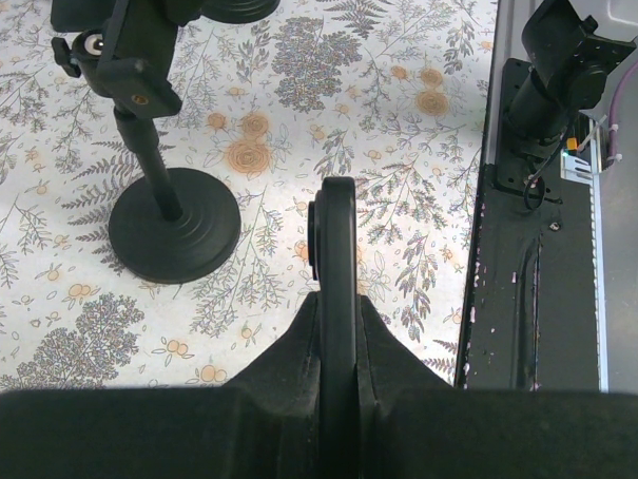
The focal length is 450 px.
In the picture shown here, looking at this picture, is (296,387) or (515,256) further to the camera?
(515,256)

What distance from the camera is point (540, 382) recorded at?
37.4 centimetres

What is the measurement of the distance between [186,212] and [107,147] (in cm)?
12.6

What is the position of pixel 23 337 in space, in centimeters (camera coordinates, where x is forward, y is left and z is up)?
(36.8, 23.1, -7.7)

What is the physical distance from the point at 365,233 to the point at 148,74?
0.26m

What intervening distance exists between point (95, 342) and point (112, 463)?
38.0 cm

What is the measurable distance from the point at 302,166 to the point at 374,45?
0.20 meters

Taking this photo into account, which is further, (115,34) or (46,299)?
(46,299)

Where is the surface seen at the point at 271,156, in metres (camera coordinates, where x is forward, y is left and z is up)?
(0.465, 0.047, 0.084)

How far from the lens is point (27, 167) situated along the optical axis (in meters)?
0.44

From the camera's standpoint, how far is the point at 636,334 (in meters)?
0.40

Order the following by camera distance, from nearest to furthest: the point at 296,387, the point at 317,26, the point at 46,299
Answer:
the point at 296,387, the point at 46,299, the point at 317,26

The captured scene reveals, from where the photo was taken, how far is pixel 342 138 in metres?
0.48

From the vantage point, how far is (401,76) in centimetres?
53.3

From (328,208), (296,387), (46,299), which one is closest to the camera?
(296,387)

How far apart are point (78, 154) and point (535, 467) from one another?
494mm

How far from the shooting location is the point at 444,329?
39.4 cm

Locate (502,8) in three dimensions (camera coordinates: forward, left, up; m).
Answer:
(0.609, -0.254, 0.319)

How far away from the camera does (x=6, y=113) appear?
46.4 centimetres

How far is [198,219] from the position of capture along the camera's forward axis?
1.312 feet

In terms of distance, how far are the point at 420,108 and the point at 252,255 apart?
0.851 feet

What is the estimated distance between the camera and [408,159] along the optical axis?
1.563 ft

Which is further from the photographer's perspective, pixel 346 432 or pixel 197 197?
pixel 197 197
